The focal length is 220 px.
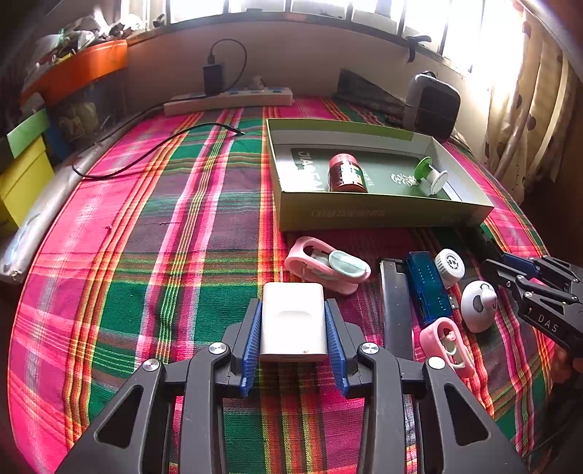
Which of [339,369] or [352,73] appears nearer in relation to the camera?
[339,369]

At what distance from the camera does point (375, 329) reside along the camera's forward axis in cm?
12.5

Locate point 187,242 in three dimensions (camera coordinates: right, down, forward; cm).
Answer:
(-7.7, -0.4, 15.5)

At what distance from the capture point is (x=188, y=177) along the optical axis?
205 mm

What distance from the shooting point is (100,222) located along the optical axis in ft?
0.529

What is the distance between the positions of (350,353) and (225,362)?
0.152 ft

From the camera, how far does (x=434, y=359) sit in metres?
0.064

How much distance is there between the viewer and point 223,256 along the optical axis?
0.149 meters

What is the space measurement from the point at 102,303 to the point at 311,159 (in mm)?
240

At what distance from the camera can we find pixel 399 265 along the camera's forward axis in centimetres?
14.3

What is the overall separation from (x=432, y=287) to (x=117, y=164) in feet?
1.232

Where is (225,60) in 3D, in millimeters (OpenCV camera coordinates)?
(-147, -419, 358)

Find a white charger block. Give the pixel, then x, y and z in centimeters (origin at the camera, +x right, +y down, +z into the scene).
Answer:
(293,321), at (0.1, 3.5, 10.5)

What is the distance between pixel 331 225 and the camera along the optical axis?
16.4 cm

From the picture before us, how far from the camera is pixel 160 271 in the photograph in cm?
13.8

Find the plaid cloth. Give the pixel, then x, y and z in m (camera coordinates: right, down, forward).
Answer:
(145, 255), at (-0.109, 0.006, 0.144)

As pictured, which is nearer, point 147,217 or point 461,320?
point 461,320

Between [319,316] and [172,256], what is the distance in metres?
0.111

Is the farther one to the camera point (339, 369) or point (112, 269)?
point (112, 269)
